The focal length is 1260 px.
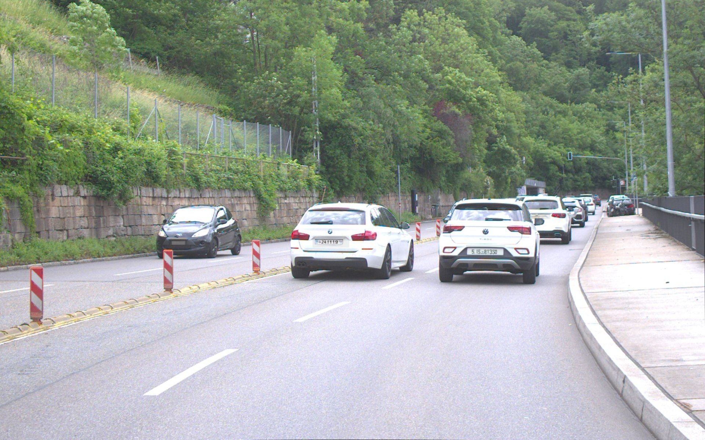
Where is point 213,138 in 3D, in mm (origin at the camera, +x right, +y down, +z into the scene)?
(-5304, -2975, 48702)

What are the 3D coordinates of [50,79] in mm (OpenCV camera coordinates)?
(-8590, -3884, 36028)

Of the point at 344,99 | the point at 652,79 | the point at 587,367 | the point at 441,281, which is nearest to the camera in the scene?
the point at 587,367

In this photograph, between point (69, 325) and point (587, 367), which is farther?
point (69, 325)

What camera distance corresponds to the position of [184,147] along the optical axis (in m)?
41.1

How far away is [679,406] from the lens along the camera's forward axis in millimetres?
8444

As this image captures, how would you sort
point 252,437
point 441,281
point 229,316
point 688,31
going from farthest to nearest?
point 688,31 → point 441,281 → point 229,316 → point 252,437

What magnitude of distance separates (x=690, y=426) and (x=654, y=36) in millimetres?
40877

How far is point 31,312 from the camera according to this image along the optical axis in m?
17.3

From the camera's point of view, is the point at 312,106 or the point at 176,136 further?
the point at 312,106

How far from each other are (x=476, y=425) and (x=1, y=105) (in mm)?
23477

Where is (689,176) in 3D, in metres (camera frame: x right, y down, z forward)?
(12.38, -1.43, 45.94)

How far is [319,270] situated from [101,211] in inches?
479

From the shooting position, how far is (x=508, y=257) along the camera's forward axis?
22.0 meters

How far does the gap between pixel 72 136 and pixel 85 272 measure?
23.3ft

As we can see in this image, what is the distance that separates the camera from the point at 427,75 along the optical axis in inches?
3100

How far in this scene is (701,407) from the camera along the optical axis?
8277mm

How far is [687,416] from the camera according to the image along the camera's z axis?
799 centimetres

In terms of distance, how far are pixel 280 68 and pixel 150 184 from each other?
33438 mm

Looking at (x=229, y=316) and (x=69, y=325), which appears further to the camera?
(x=229, y=316)

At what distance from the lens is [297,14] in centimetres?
6337

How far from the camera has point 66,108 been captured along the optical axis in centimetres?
3480

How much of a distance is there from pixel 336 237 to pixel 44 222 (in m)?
10.6
